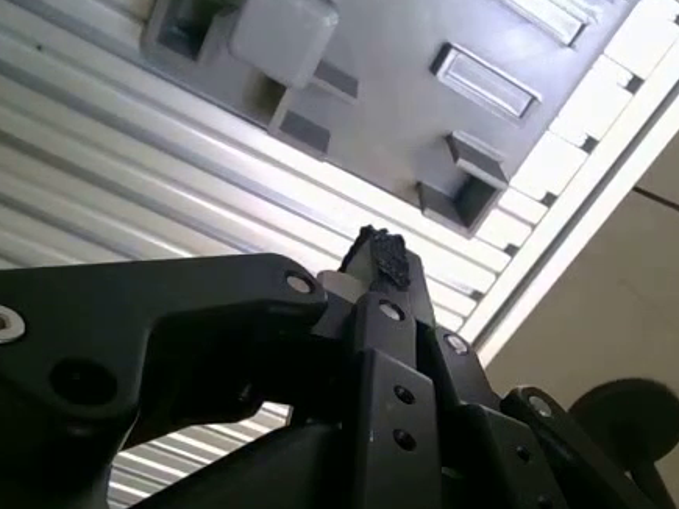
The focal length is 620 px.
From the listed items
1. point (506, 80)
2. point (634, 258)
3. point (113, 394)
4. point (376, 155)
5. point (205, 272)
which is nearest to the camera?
point (113, 394)

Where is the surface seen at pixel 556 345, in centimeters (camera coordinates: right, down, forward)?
(50.5, 21.2, 140.4)

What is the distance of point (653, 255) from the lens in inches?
50.52

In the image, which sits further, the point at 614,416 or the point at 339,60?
the point at 614,416

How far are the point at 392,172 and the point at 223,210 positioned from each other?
10.7cm

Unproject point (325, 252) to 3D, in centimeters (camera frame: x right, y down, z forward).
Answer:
(-0.9, -0.1, 39.9)

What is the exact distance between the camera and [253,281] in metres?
0.102

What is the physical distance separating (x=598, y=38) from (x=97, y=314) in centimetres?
31.9

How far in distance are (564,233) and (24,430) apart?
1.224 ft

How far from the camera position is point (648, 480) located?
1417mm

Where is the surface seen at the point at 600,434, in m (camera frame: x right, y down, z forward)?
(0.669, 0.462, 1.527)

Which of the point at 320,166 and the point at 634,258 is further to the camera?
the point at 634,258

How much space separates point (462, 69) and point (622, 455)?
4.942ft

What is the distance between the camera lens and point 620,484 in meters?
0.097

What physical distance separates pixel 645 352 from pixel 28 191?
1.398 meters

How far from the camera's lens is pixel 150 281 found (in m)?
0.090

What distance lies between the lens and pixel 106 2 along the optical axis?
33.2 centimetres

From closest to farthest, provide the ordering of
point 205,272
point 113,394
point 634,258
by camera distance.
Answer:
point 113,394
point 205,272
point 634,258

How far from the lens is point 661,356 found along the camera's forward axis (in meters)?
1.415

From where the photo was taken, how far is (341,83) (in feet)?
1.038

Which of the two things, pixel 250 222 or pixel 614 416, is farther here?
pixel 614 416

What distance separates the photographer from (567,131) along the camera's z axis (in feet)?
1.172

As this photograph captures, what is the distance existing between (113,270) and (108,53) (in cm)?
29.4
